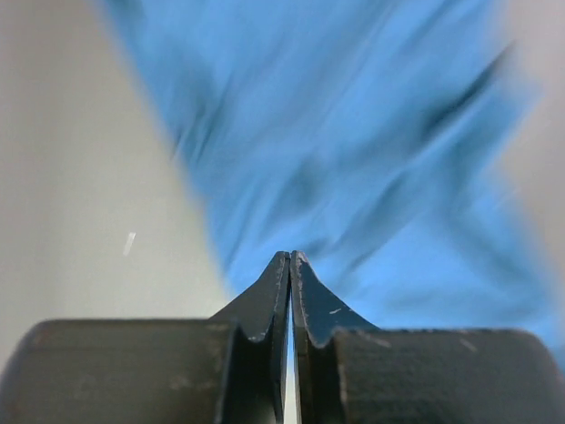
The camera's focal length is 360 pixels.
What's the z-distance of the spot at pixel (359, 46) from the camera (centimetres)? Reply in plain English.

The range from the camera to the spot at pixel (359, 46) is 22.6 centimetres.

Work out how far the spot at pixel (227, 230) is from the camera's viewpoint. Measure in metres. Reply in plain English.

Seen from the camera, the spot at pixel (227, 230) lies at a depth of 0.250 metres.

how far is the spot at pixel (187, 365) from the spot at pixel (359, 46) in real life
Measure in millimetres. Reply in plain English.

From the spot at pixel (359, 46) to the spot at pixel (187, 365) it is 236 millimetres.

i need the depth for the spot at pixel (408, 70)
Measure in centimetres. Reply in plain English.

The spot at pixel (408, 70) appears at a camera distance of 23.2 centimetres.

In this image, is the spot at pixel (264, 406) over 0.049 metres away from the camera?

Yep.

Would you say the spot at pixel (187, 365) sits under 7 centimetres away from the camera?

Yep.

